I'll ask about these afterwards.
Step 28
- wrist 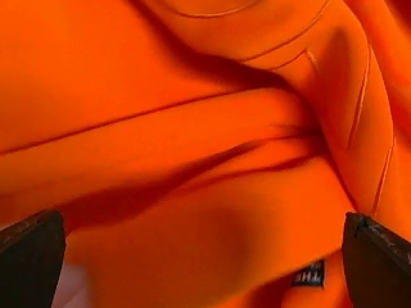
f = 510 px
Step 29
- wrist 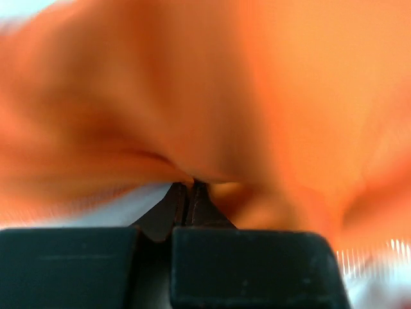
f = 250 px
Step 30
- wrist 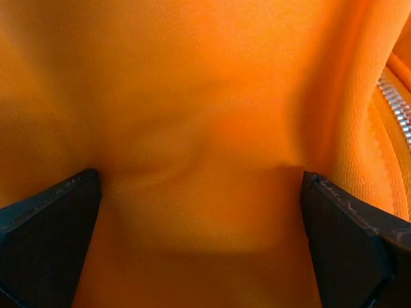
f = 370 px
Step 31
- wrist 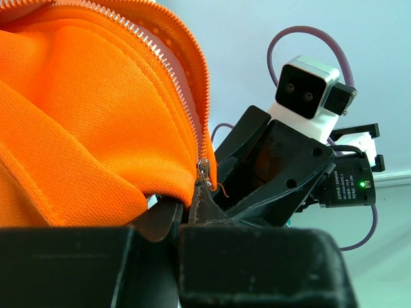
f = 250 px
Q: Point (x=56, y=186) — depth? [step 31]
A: 8.3 cm
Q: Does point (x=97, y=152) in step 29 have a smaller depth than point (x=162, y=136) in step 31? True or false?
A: false
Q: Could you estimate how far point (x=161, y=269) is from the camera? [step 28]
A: 21.3 cm
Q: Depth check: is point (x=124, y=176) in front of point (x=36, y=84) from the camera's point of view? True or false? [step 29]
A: false
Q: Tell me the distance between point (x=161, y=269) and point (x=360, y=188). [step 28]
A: 9.6 cm
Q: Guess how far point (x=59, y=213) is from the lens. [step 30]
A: 11.5 cm
